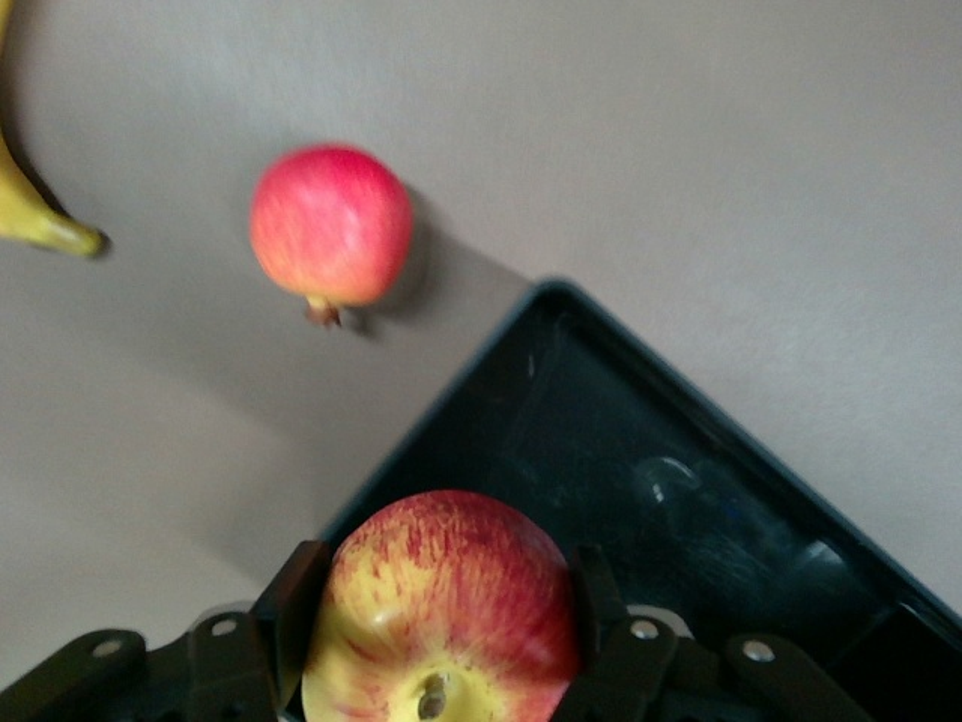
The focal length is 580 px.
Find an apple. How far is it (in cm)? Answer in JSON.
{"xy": [442, 600], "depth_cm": 12.2}
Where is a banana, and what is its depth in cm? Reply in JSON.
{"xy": [32, 202], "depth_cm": 31.3}
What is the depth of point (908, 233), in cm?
31.2
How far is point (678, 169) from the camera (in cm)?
31.1
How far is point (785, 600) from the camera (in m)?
0.359
